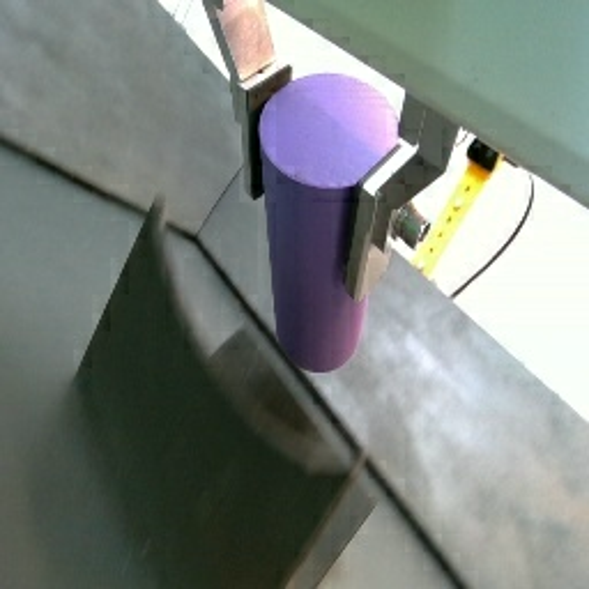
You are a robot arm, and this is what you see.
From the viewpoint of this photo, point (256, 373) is 23.2 cm away.
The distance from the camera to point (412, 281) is 43.7 cm.
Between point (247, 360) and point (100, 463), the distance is 10.6 cm.
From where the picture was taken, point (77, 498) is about 12.9 cm away.
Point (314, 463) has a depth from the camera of 10.7 cm.
